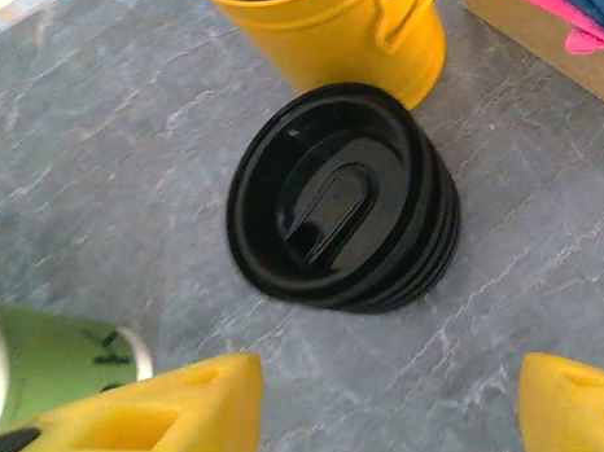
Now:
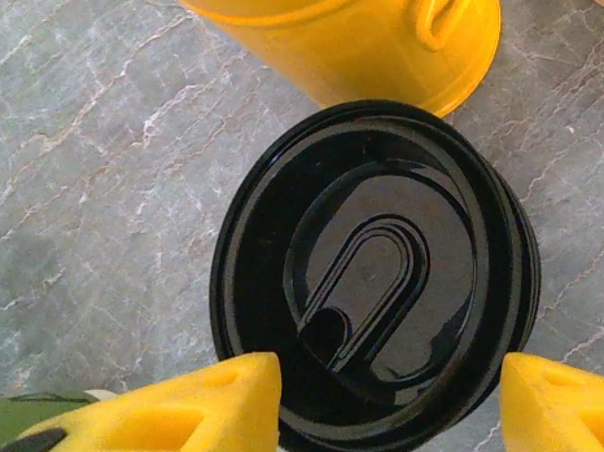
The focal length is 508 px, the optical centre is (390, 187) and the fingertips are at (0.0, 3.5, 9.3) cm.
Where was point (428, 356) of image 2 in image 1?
[375, 249]
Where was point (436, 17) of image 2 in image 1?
[390, 33]
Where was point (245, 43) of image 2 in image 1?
[262, 45]
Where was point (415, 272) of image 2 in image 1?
[368, 196]
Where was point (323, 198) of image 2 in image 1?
[308, 156]
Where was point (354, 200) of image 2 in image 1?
[330, 155]
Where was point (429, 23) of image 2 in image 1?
[385, 35]
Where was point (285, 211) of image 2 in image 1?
[281, 162]
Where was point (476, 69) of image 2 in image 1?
[425, 80]
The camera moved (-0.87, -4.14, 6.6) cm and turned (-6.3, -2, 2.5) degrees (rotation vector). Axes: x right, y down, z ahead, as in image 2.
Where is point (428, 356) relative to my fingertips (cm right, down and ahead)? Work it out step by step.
Same point in image 1: (375, 249)
Lens distortion: small
Corrected for the turn = (375, 249) rotated by (6.3, 2, -2.5) degrees = (394, 193)
Shift in y = 193 - 356 = -163 px
Pixels from centre = 193 - 187 = 6 px
Depth = (focal length × move down - pixels from centre × move ahead) / shift = (508 × (-4.14) - 6 × 6.6) / (-163) = (-2103.12 - 39.6) / (-163) = -2142.72 / (-163) = 13.1 cm
Right of the camera = (x - centre x) × depth / focal length = (428 - 390) × 13.1 / 508 = 1.0 cm
Down from the camera = (y - centre y) × depth / focal length = (356 - 187) × 13.1 / 508 = 4.4 cm
From the fingertips = (right, down, depth) - fingertips = (1.0, 4.4, 13.1) - (0.0, 3.5, 9.3) = (1.0, 0.9, 3.8) cm
If I closed now, would that point be between the fingertips? no
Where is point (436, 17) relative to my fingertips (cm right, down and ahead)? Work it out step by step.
Same point in image 1: (390, 33)
Lens distortion: small
Corrected for the turn = (390, 33) rotated by (6.3, 2, -2.5) degrees = (400, -31)
Shift in y = -31 - 17 = -48 px
Pixels from centre = -31 - 187 = -218 px
Depth = (focal length × move down - pixels from centre × move ahead) / shift = (508 × (-4.14) - (-218) × 6.6) / (-48) = (-2103.12 - (-1438.8)) / (-48) = -664.32 / (-48) = 13.8 cm
Right of the camera = (x - centre x) × depth / focal length = (436 - 390) × 13.8 / 508 = 1.2 cm
Down from the camera = (y - centre y) × depth / focal length = (17 - 187) × 13.8 / 508 = -4.6 cm
From the fingertips = (right, down, depth) - fingertips = (1.2, -4.6, 13.8) - (0.0, 3.5, 9.3) = (1.2, -8.1, 4.5) cm
If I closed now, would that point be between the fingertips? no
